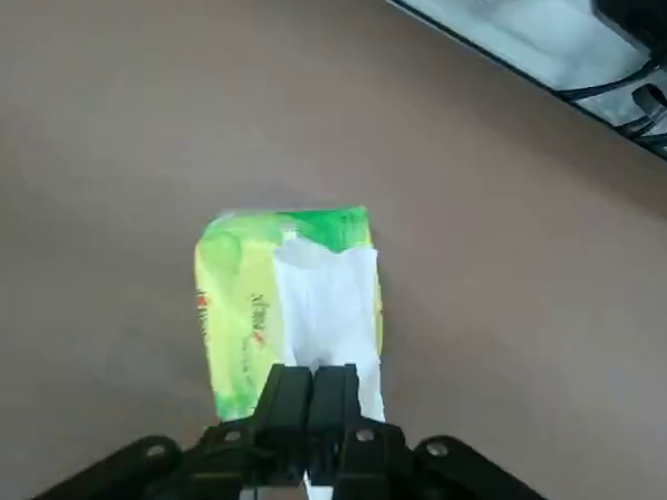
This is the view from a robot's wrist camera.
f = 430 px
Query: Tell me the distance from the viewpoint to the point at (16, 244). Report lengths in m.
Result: Its depth is about 0.304 metres.
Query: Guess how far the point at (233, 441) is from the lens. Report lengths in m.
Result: It's about 0.101 metres away.
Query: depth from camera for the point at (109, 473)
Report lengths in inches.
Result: It's 3.5 inches away.
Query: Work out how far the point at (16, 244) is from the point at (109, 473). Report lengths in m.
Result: I'd say 0.284 metres.
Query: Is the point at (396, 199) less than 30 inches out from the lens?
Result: yes
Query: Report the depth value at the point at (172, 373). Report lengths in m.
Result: About 0.311 metres.
